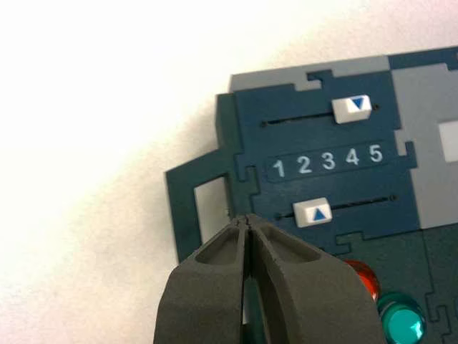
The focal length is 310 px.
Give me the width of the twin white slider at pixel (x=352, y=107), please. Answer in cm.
2.0 cm
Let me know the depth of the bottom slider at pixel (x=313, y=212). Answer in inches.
6.6 in
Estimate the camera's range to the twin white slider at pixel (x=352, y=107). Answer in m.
0.173 m
